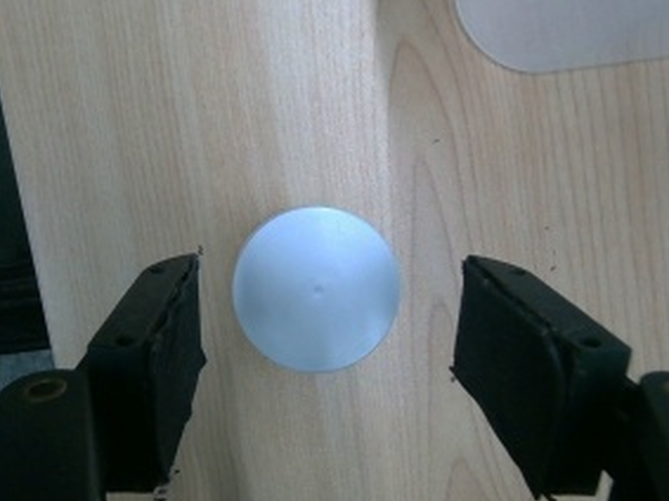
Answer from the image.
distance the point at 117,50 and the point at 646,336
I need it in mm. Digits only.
210
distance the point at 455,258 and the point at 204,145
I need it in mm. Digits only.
94
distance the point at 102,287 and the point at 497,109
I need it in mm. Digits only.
147
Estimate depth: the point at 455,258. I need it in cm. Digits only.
18.4
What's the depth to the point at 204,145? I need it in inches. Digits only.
6.6
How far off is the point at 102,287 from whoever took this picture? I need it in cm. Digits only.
16.6
